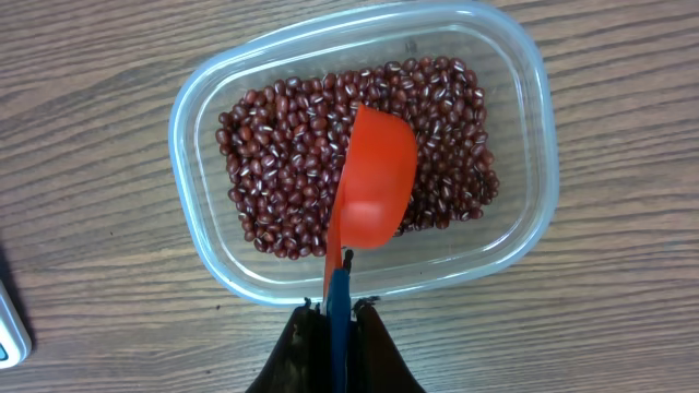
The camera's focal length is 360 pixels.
Left of the end effector or right of it, where's the white scale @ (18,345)?
Answer: Left.
Tell me the distance from the viewpoint to the bowl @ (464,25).
Answer: ~0.15 metres.
how much do i slide the jaws over and up or down so they're lined up on the bowl
Answer: Right by 0.05 metres, then up by 0.07 metres.
